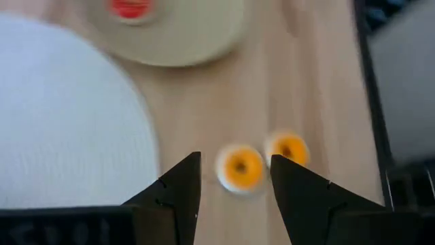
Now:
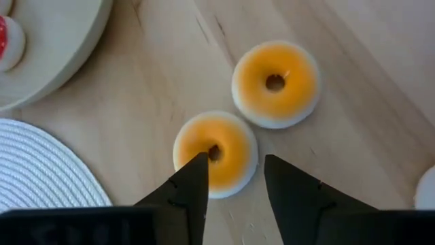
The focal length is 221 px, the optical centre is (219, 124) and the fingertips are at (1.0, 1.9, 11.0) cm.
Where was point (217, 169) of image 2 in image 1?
[239, 177]
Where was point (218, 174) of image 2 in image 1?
[240, 179]
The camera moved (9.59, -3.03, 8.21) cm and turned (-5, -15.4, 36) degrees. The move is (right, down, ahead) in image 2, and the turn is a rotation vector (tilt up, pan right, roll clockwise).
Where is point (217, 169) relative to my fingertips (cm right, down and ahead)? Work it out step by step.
In image 1: (239, 177)
Lens distortion: small
Corrected for the turn = (239, 177) rotated by (5, 15.4, -36) degrees = (321, 119)
Shift in x = 321 - 217 = 104 px
Pixels from centre = 321 - 219 = 102 px
Depth = (focal length × move right - pixels from centre × move ahead) / shift = (221 × 9.59 - 102 × 8.21) / 104 = (2119.39 - 837.42) / 104 = 1281.97 / 104 = 12.3 cm
Right of the camera = (x - centre x) × depth / focal length = (217 - 219) × 12.3 / 221 = -0.1 cm
Down from the camera = (y - centre y) × depth / focal length = (169 - 124) × 12.3 / 221 = 2.5 cm
Offset = (right, down, depth) - fingertips = (-0.1, 2.5, 12.3) - (1.0, 1.9, 11.0) = (-1.1, 0.6, 1.3) cm
Between the fingers? maybe
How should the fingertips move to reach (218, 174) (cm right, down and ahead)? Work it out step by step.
In image 1: (240, 179)
Lens distortion: small
Corrected for the turn = (240, 179) rotated by (5, 15.4, -36) degrees = (324, 120)
Shift in x = 324 - 218 = 106 px
Pixels from centre = 324 - 219 = 105 px
Depth = (focal length × move right - pixels from centre × move ahead) / shift = (221 × 9.59 - 105 × 8.21) / 106 = (2119.39 - 862.05) / 106 = 1257.34 / 106 = 11.9 cm
Right of the camera = (x - centre x) × depth / focal length = (218 - 219) × 11.9 / 221 = -0.1 cm
Down from the camera = (y - centre y) × depth / focal length = (174 - 124) × 11.9 / 221 = 2.7 cm
Offset = (right, down, depth) - fingertips = (-0.1, 2.7, 11.9) - (1.0, 1.9, 11.0) = (-1.1, 0.8, 0.9) cm
Between the fingers? maybe
